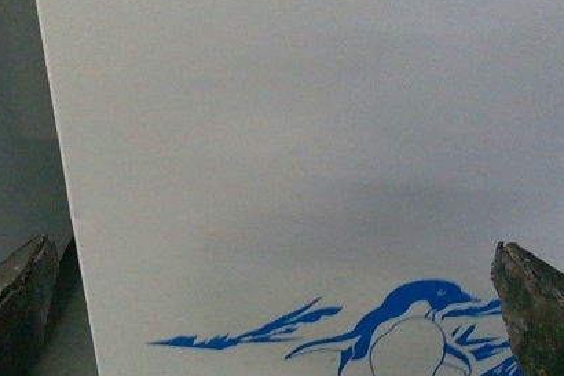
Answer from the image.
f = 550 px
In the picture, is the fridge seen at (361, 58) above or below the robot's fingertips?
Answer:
Above.
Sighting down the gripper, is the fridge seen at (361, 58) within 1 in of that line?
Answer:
no
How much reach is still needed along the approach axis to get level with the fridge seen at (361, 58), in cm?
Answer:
12.8 cm.
